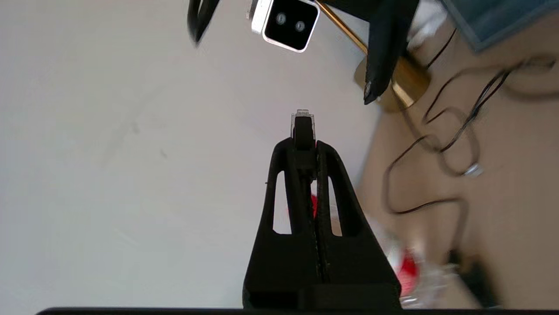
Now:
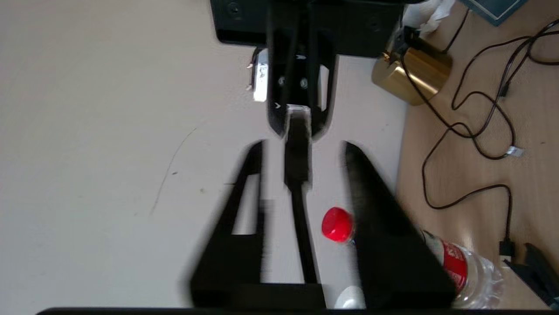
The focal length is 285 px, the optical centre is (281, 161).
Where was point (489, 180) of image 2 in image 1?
[445, 194]
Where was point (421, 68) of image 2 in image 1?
[403, 78]
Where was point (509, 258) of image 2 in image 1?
[458, 266]
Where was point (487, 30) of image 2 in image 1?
[467, 56]
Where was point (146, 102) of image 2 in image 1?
[114, 43]
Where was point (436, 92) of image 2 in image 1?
[412, 103]
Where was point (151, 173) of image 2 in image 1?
[107, 123]
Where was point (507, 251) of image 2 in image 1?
[455, 260]
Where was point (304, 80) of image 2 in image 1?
moved
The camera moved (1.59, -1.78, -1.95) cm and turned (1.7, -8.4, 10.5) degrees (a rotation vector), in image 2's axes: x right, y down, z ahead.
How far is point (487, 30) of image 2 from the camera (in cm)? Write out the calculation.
Match in image 1: (467, 56)
Lens distortion: small
With the camera's turn undone = (467, 56) rotated by (-1.7, 8.4, -10.5) degrees = (505, 15)
Parallax in x = 505 - 487 = 18 px
Pixels from centre = 505 - 281 = 224 px
Depth = (focal length · move right - pixels from centre · move ahead) / parallax = (285 · 1.59 - 224 · (-1.95)) / 18 = (453.15 - (-436.8)) / 18 = 889.95 / 18 = 49.4 cm
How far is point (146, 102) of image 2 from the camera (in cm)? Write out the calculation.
Match in image 1: (114, 43)
Lens distortion: small
With the camera's turn undone = (114, 43) rotated by (-1.7, 8.4, -10.5) degrees = (151, 87)
Parallax in y = 87 - 102 = -15 px
Pixels from centre = 87 - 161 = -74 px
Depth = (focal length · move down - pixels from centre · move ahead) / parallax = (285 · (-1.78) - (-74) · (-1.95)) / (-15) = (-507.3 - 144.3) / (-15) = -651.6 / (-15) = 43.4 cm
